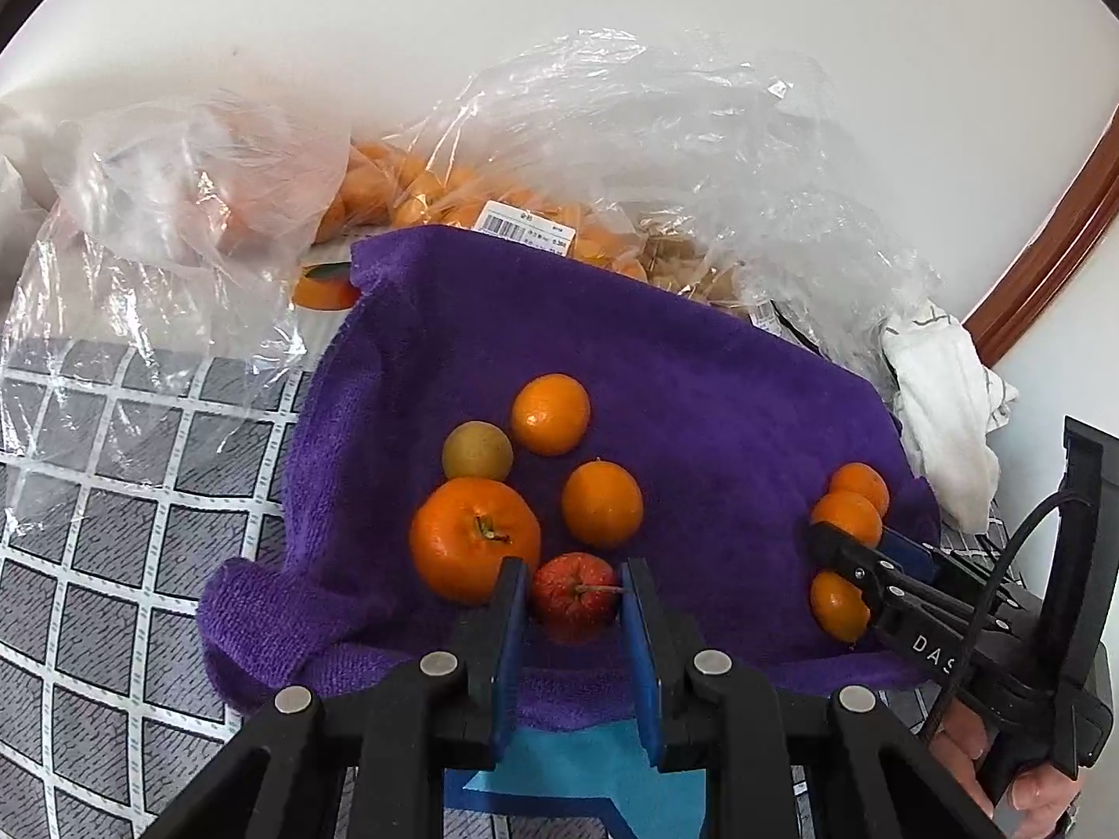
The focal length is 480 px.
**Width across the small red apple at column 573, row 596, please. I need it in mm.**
roughly 22 mm

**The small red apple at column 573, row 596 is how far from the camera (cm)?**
roughly 11.0 cm

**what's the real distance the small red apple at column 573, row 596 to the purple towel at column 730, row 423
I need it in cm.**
roughly 18.7 cm

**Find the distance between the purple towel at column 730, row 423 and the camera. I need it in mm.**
roughly 266 mm

